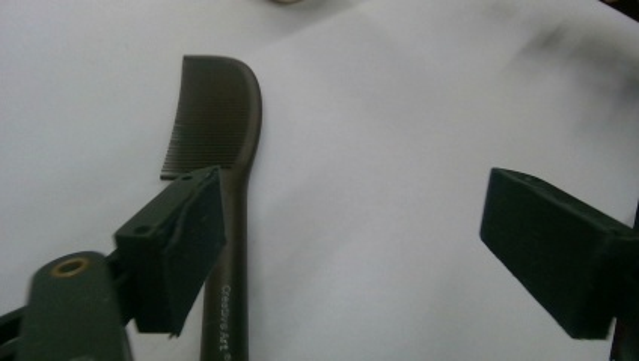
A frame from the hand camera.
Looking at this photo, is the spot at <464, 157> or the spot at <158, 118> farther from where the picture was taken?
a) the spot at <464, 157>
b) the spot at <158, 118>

a

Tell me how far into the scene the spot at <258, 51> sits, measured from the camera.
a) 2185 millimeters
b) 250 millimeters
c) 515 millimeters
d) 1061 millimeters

b

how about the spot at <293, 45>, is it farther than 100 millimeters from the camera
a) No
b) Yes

b

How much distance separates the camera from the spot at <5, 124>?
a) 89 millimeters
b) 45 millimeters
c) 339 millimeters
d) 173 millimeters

d

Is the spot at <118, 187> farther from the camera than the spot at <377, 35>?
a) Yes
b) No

b

